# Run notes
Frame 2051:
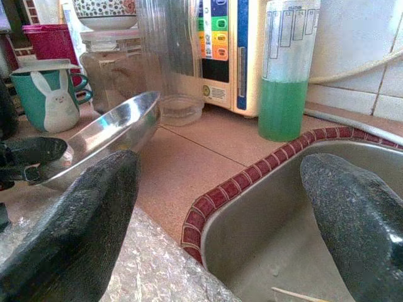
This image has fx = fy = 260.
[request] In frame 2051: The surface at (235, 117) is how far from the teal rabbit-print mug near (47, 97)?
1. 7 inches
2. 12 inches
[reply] 2. 12 inches
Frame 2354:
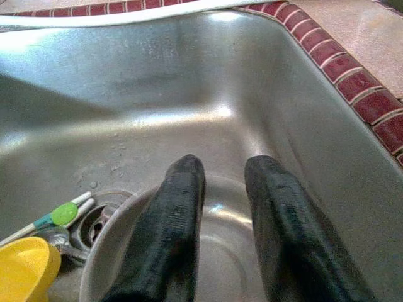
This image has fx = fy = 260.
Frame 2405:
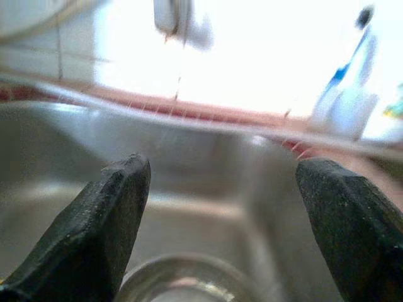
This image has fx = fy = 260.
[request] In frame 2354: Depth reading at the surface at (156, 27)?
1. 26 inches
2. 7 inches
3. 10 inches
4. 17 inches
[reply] 3. 10 inches
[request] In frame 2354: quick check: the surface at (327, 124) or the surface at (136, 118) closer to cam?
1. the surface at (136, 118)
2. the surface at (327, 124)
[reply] 2. the surface at (327, 124)
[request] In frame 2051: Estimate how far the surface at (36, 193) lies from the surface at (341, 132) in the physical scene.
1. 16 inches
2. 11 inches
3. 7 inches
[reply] 1. 16 inches
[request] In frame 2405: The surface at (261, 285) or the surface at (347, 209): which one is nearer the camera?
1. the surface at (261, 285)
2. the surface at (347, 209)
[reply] 2. the surface at (347, 209)
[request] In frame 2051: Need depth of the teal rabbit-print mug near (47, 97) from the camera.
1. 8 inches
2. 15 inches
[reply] 2. 15 inches
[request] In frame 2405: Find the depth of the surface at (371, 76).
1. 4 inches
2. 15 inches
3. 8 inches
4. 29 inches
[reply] 2. 15 inches
